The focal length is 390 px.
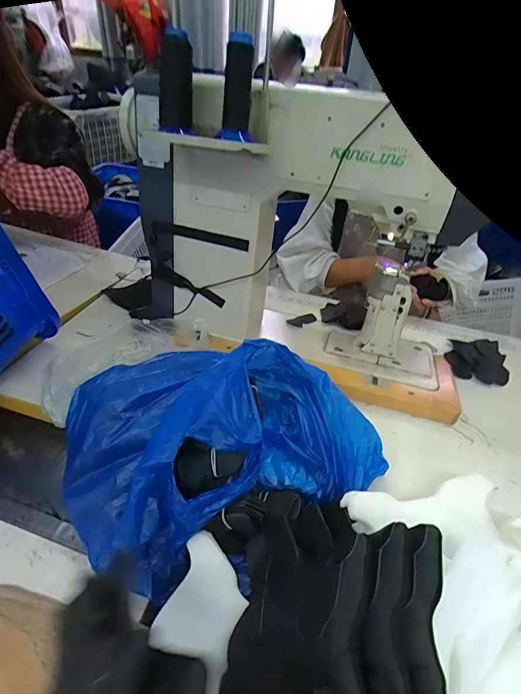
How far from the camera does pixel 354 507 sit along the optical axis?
16.74 inches

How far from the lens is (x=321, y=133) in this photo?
0.55 metres

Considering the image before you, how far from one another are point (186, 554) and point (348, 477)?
0.745 feet

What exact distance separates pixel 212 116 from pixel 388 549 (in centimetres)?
63.3

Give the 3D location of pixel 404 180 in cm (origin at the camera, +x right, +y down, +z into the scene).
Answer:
(20.7, -24.0, 55.5)

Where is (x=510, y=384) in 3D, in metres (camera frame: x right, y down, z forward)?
(0.476, 0.072, 0.733)

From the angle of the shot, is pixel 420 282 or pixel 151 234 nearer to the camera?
pixel 151 234

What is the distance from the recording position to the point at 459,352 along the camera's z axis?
77.5 cm

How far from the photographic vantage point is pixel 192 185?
0.64 m

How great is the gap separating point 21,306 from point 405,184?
2.006ft

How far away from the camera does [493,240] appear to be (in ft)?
6.87

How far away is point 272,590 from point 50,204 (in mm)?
1014

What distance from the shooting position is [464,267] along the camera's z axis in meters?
1.00

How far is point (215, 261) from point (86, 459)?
37.8cm

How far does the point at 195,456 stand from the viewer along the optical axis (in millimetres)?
506

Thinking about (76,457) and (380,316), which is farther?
(380,316)

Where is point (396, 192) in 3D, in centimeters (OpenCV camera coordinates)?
(20.0, -22.8, 56.9)

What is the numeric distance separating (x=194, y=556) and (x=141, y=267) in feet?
2.41

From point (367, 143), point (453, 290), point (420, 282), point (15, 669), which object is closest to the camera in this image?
point (15, 669)

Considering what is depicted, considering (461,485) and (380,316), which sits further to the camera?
(380,316)

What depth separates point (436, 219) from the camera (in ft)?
1.86

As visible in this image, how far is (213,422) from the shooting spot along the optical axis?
18.10 inches

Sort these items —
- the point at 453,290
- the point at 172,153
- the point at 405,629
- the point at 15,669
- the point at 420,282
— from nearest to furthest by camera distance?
the point at 405,629
the point at 15,669
the point at 172,153
the point at 420,282
the point at 453,290
